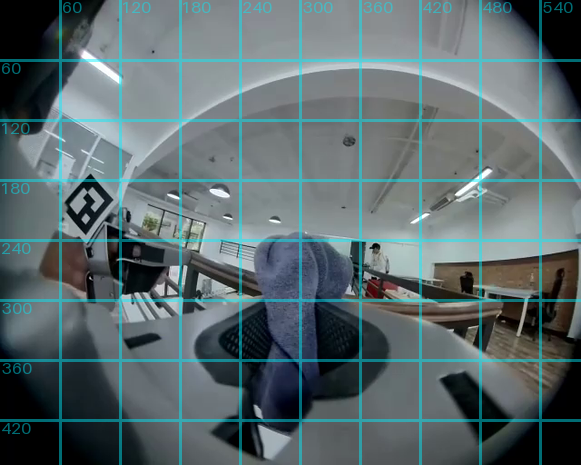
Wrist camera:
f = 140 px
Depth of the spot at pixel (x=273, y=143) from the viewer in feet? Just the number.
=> 11.5
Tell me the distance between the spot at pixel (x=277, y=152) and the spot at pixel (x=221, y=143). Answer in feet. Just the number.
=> 5.7
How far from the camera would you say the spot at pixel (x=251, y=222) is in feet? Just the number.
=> 28.2
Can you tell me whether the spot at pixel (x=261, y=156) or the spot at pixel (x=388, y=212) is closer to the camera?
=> spot at pixel (x=261, y=156)
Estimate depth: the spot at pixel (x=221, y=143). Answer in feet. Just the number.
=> 11.6
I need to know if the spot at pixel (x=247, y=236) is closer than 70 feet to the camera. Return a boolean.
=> True
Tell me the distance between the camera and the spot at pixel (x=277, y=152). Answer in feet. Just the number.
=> 12.6
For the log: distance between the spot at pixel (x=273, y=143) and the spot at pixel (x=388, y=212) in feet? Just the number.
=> 19.8
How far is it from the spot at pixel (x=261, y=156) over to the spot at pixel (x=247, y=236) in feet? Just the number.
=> 18.7
